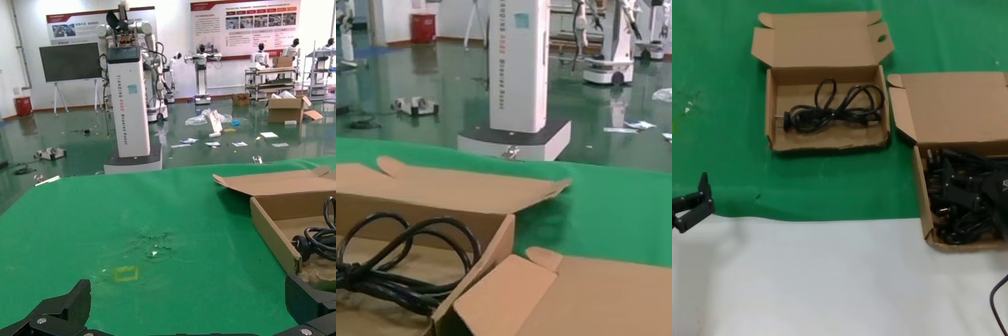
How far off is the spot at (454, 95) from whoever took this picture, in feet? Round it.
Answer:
16ft
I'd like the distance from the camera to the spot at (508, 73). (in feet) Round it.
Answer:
8ft
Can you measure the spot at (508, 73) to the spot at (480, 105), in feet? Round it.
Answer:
6ft
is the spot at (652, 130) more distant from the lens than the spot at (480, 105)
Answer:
no
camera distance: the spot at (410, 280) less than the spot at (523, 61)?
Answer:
yes
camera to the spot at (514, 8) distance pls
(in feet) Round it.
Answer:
8ft
